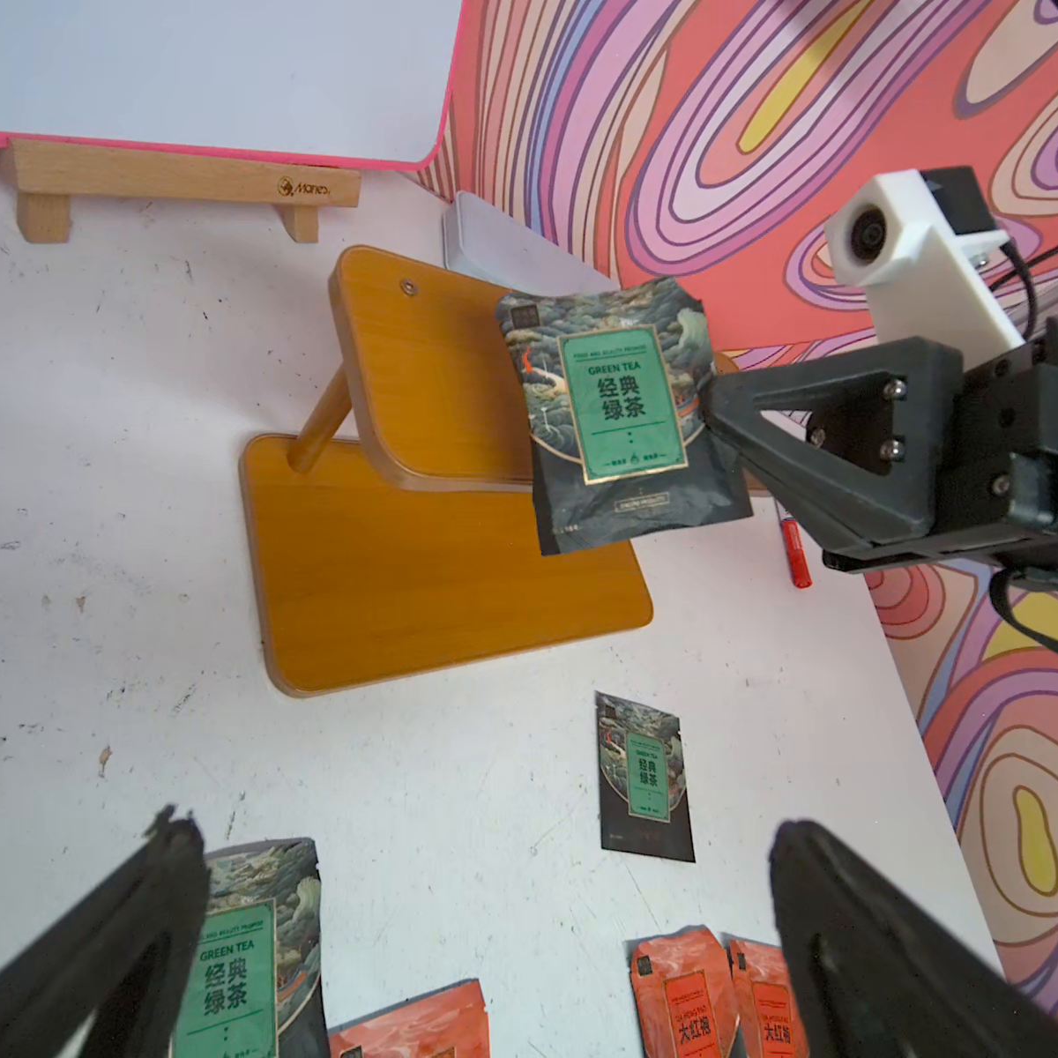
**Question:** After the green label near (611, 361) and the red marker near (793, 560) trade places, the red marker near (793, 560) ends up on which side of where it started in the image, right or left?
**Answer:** Left

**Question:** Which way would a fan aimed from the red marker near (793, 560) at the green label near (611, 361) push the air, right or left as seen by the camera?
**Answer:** Left

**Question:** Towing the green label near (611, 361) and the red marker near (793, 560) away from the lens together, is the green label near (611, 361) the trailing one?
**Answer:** Yes

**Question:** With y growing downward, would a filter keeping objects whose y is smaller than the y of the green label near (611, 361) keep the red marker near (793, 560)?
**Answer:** No

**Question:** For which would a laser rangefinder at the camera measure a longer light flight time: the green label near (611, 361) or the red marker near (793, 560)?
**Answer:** The red marker

